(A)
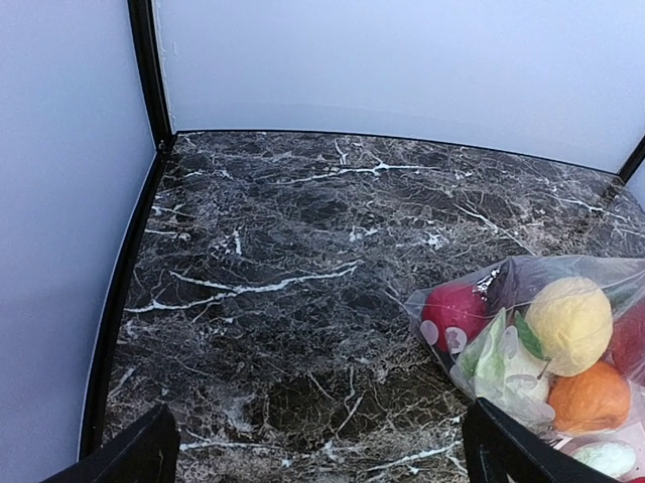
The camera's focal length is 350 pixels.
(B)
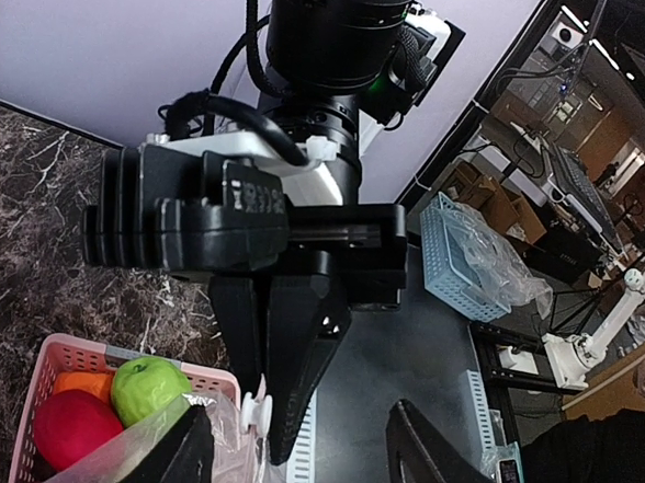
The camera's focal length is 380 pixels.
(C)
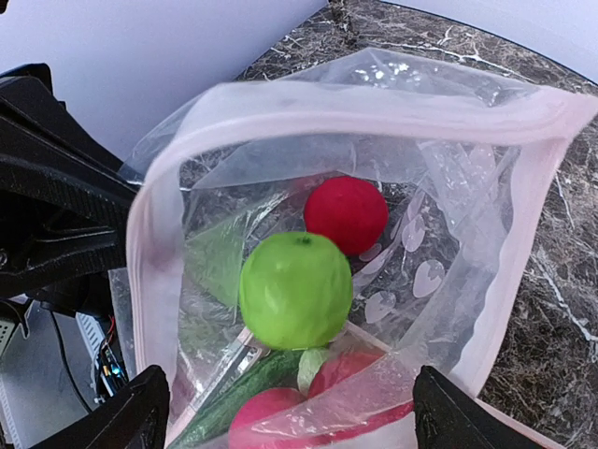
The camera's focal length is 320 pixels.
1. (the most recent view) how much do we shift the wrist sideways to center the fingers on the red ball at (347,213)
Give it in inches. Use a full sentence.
The lateral offset of the red ball at (347,213) from the gripper fingertips is 2.0 inches to the right.
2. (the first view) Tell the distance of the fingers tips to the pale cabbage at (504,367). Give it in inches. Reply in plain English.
Straight-line range from the fingertips to the pale cabbage at (504,367): 8.3 inches.
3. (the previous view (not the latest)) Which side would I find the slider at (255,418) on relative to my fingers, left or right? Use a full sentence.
In the photo, the slider at (255,418) is found to the left of the gripper.
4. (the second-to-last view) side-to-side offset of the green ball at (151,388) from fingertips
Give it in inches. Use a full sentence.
The left/right gap between the gripper fingers and the green ball at (151,388) measures 4.9 inches to the left.
